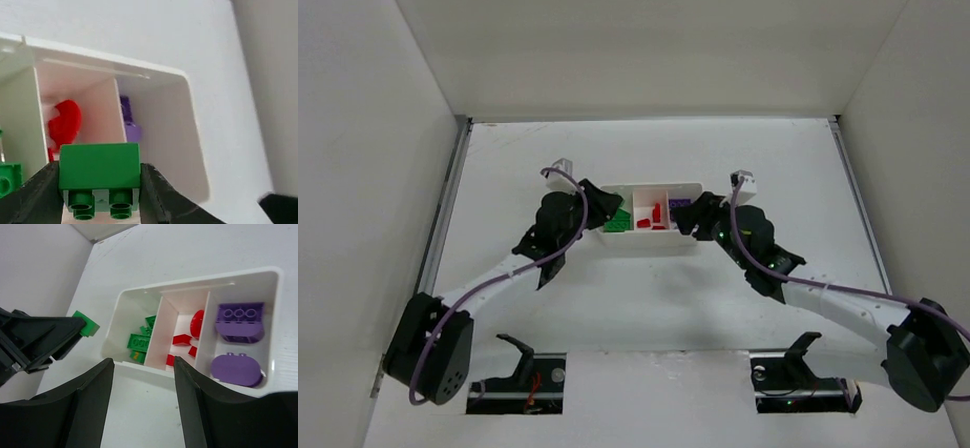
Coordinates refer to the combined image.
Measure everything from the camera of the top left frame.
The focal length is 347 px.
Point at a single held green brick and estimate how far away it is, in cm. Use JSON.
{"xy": [97, 166], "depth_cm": 13.5}
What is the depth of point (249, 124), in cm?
70.9
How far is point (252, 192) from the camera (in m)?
0.644
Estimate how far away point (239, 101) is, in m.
0.692
